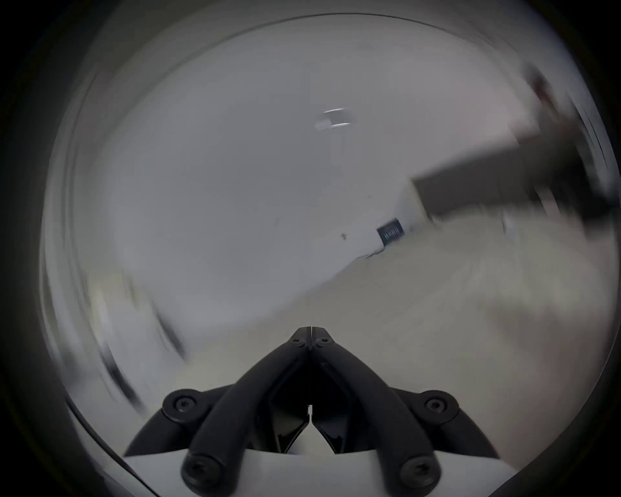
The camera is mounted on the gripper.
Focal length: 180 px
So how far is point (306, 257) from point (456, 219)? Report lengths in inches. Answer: 36.1 inches.
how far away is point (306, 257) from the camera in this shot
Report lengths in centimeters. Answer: 116.8 centimeters.
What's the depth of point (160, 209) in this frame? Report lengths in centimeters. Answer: 110.0 centimeters.
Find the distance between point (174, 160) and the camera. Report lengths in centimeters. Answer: 105.5 centimeters.
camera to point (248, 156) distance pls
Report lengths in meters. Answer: 1.083 meters.
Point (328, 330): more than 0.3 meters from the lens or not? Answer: Yep.
